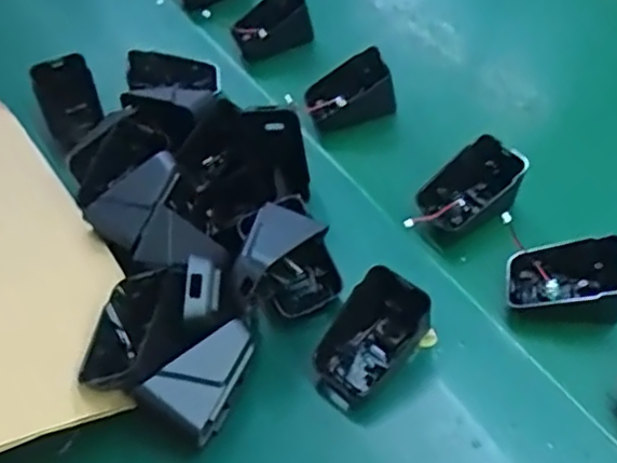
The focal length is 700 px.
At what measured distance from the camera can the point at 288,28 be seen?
601 millimetres

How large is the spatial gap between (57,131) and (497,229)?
0.351 m

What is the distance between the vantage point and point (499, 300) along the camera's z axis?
42.6 cm

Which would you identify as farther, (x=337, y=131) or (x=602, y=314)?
(x=337, y=131)

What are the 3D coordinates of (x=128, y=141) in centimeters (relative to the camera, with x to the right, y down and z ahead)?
(-12.3, -6.1, 49.7)

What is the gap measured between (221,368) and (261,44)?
1.108 feet

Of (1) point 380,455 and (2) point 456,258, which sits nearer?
(1) point 380,455

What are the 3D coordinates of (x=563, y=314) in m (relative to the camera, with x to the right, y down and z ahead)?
(0.154, 0.050, 0.407)

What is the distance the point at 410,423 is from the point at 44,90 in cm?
39.5

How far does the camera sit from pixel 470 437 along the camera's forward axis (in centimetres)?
36.0

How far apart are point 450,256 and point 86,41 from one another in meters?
1.241

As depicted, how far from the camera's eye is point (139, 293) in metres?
0.401

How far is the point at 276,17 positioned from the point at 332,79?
9.8 cm

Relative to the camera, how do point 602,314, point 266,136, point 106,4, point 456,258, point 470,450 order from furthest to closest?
point 106,4
point 266,136
point 456,258
point 602,314
point 470,450

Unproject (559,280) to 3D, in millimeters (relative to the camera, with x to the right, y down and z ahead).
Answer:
(151, 29, 408)

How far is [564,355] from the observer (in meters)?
0.399

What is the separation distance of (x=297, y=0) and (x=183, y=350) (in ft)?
1.129

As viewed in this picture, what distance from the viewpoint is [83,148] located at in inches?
19.90

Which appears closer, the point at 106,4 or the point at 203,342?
the point at 203,342

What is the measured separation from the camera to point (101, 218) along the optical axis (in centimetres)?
45.6

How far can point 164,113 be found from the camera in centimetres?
50.8

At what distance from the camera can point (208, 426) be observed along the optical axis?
369mm

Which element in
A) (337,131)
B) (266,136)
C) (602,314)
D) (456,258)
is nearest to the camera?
(602,314)
